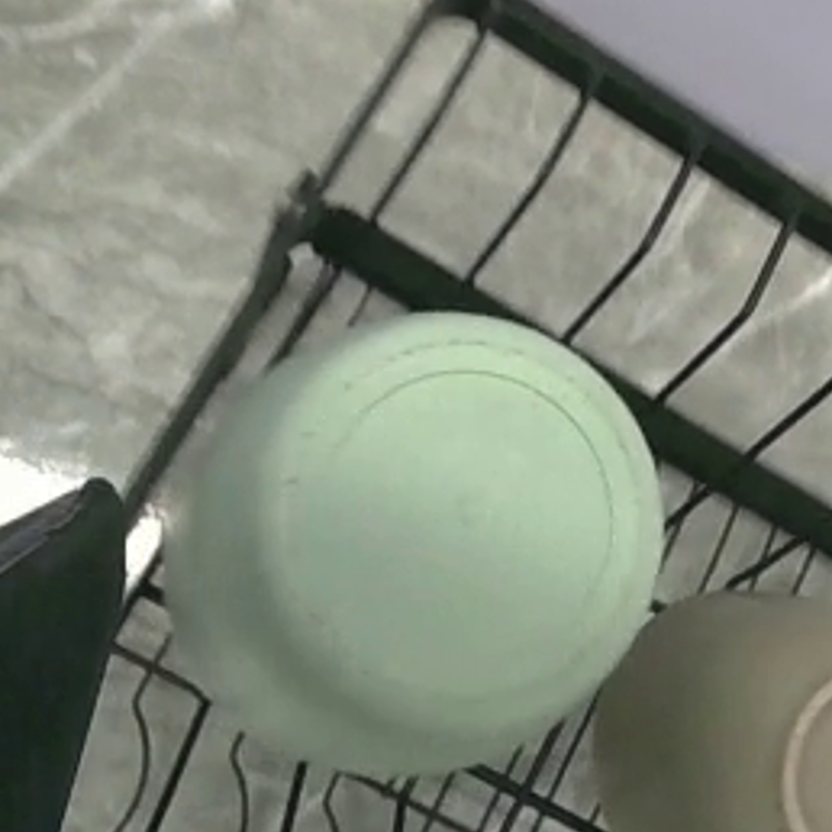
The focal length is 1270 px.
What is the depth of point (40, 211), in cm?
44.4
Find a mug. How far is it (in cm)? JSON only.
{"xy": [782, 769], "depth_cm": 21.9}
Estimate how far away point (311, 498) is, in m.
0.152
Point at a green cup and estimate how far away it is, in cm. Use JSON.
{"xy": [427, 533], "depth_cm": 15.3}
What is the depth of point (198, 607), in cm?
16.9
